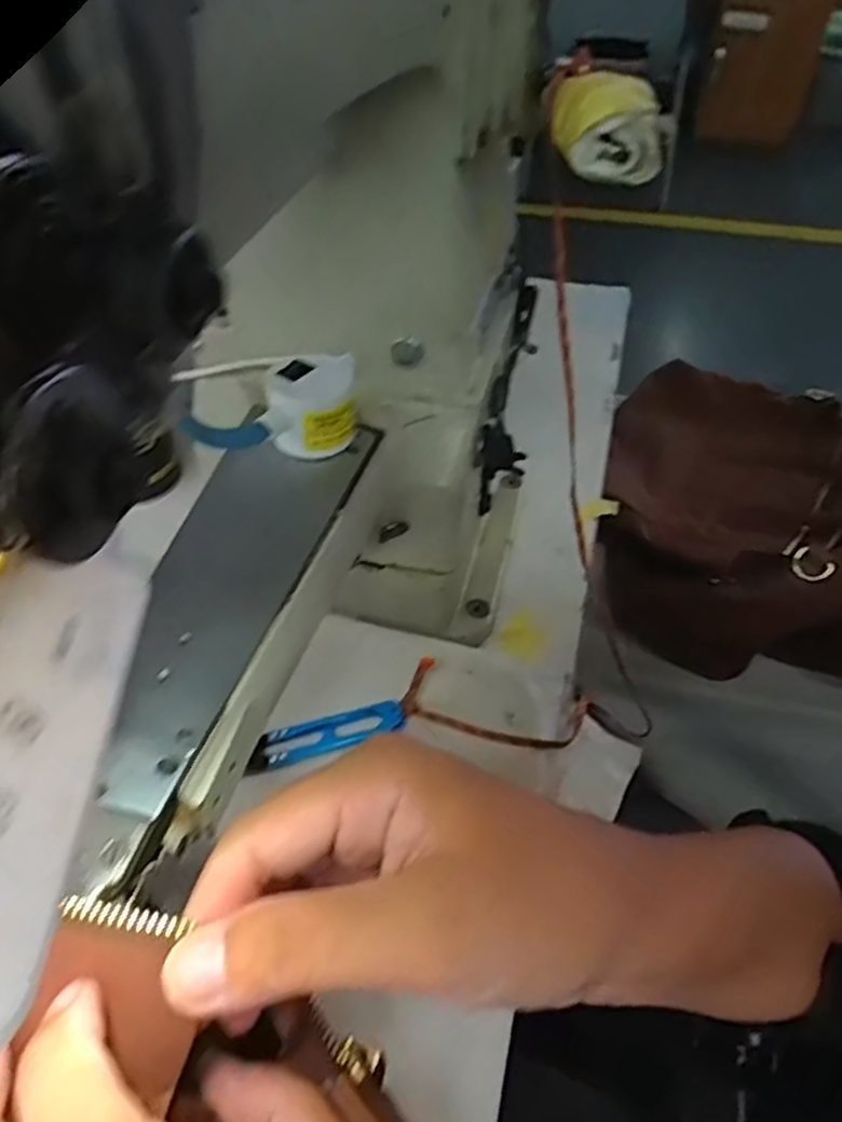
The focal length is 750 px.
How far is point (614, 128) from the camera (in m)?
0.26
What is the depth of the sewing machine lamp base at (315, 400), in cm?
32.3
